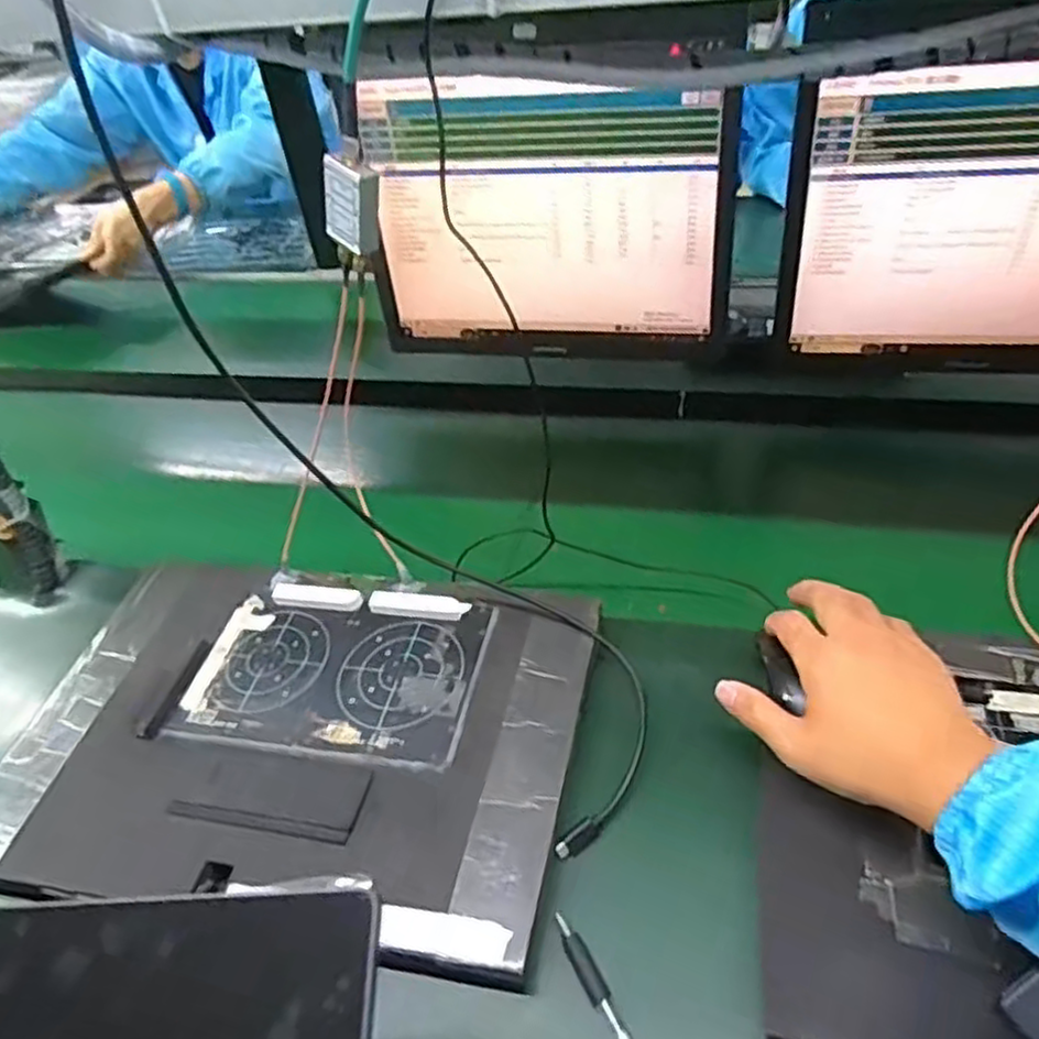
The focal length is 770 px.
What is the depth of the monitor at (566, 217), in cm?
75.0
